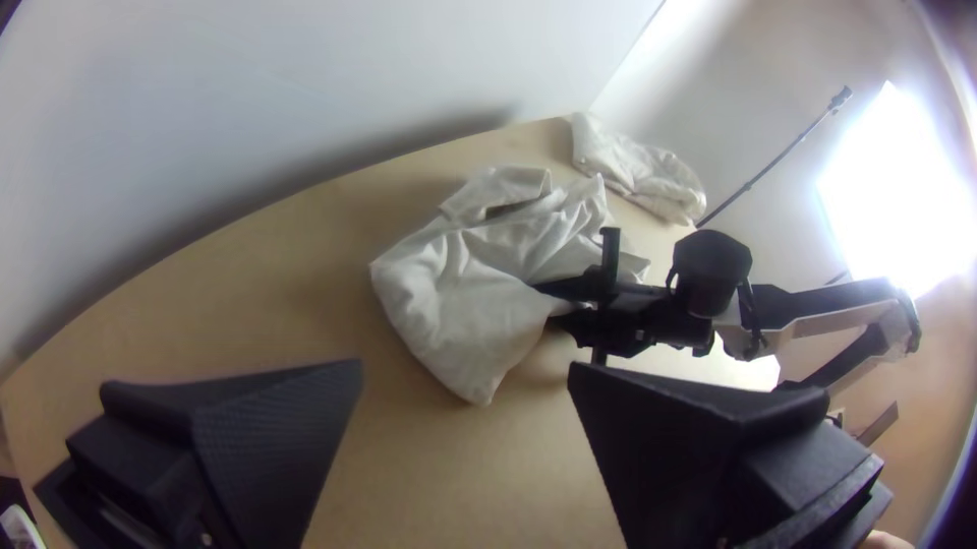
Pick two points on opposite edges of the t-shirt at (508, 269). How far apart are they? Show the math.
True size ≈ 17.7 cm
Edge pixels: (440, 211), (559, 313)
Size in pixels = √((559 - 440)² + (313 - 211)²) = 157 px
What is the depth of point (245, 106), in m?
0.322
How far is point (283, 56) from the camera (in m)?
0.303
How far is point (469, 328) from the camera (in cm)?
33.7
